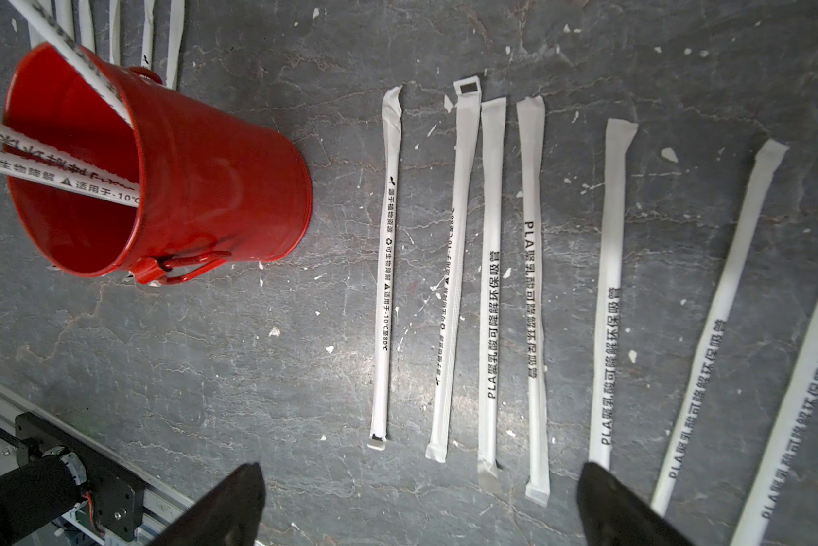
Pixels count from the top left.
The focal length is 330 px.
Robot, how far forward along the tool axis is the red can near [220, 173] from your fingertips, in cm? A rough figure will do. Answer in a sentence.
The red can near [220, 173] is 11cm ahead.
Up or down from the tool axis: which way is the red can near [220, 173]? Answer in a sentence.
You'd move up.
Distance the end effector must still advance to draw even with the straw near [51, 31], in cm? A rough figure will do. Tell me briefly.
Around 7cm forward.
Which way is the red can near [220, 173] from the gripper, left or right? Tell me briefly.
Left, that's it.
